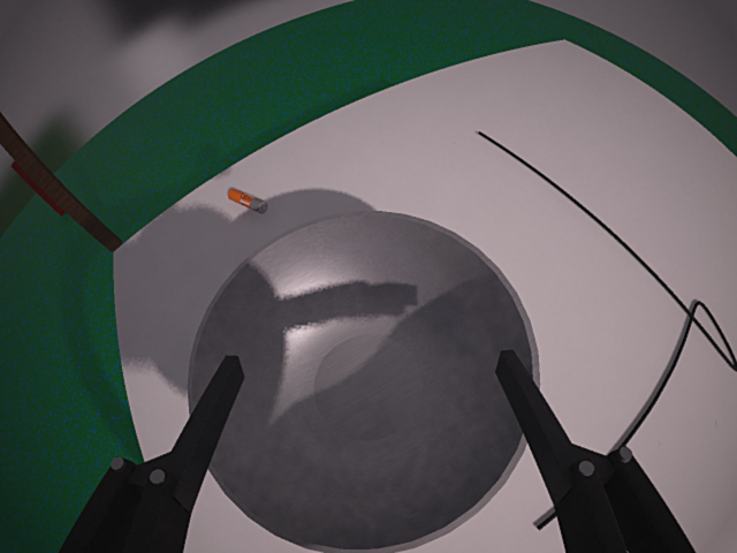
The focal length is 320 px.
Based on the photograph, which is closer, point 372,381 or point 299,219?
point 372,381

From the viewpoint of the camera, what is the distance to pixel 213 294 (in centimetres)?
21.7

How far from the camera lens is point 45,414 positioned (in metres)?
1.009

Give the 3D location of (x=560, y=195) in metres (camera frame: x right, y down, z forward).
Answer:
(0.151, -0.064, 0.213)

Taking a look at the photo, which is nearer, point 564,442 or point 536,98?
point 564,442

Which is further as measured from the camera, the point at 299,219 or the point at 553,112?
the point at 553,112

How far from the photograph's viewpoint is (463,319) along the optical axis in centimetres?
15.6

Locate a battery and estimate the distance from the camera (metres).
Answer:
(248, 201), 0.244 metres

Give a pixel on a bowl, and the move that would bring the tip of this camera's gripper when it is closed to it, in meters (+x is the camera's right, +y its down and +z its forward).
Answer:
(365, 381), offset (-0.002, 0.024, 0.056)

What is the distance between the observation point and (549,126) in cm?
25.6

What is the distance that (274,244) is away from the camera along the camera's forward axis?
15.6 centimetres

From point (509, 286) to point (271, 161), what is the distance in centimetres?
24.7

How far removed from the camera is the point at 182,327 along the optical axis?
20.7cm

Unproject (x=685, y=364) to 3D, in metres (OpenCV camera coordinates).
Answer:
(0.217, 0.060, 0.133)

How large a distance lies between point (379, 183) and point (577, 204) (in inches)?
6.26

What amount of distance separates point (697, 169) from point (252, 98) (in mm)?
2503

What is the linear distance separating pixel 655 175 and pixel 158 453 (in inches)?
19.08

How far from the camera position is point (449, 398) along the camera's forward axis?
0.152 meters

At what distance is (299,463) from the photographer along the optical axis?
0.138 m
